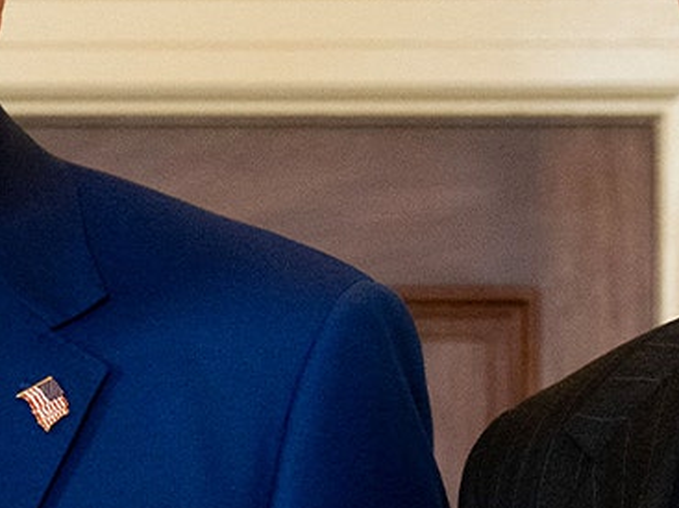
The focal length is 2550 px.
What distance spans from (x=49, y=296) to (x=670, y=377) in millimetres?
457

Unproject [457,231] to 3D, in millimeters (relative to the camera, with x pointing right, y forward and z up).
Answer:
(163, 3518, 31)

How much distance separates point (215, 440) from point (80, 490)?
9cm

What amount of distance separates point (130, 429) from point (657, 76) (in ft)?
6.29

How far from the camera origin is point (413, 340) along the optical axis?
172cm

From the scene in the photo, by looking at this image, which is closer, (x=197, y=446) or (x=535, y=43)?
(x=197, y=446)

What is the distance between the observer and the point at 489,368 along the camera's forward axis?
3522 millimetres

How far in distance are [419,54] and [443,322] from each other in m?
0.38

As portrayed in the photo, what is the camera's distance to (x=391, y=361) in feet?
5.42

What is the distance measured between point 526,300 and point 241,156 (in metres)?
0.44

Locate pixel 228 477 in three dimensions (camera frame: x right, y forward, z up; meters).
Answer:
(-0.07, 1.59, -0.14)

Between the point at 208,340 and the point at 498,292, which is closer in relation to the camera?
the point at 208,340

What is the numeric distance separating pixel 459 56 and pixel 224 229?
1.73m

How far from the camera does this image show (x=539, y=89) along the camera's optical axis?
11.2 feet

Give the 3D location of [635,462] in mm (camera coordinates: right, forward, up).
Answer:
(204, 1767, -144)

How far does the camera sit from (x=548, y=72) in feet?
11.2

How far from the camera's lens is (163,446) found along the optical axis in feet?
5.25

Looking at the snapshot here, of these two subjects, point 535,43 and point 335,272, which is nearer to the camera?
point 335,272

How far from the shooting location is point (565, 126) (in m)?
3.49

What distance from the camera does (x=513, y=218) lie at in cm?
351

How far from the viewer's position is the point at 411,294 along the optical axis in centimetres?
352
